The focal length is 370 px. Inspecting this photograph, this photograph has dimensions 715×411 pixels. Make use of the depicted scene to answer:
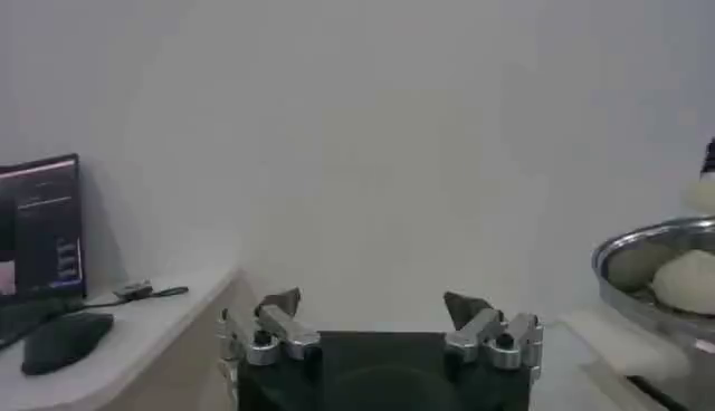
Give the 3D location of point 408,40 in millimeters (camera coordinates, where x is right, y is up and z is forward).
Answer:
(85, 265, 588)

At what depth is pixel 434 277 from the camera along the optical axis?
65.9 centimetres

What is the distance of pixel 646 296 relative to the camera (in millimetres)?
399

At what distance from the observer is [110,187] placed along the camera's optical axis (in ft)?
2.181

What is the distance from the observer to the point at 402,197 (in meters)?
0.637

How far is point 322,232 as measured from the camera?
65.8 centimetres

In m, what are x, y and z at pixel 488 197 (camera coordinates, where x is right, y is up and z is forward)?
(0.228, 0.015, 0.626)

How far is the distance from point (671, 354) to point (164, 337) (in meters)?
0.479

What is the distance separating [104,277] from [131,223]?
12.4cm

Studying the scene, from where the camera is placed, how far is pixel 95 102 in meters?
0.639

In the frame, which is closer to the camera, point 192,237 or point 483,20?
point 483,20

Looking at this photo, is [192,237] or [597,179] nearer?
[597,179]

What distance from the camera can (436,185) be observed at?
2.063ft

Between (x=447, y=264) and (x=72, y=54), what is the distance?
0.744 m

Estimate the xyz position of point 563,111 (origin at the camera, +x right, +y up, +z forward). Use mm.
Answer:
(336, 153, 590)

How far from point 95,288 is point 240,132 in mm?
402

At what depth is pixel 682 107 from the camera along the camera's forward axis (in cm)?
57.3

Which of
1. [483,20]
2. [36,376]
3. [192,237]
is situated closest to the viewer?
[36,376]

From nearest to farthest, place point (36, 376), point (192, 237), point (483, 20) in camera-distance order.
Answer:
point (36, 376), point (483, 20), point (192, 237)

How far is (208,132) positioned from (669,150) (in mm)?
763

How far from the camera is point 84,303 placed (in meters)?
0.584

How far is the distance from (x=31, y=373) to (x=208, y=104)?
0.435m
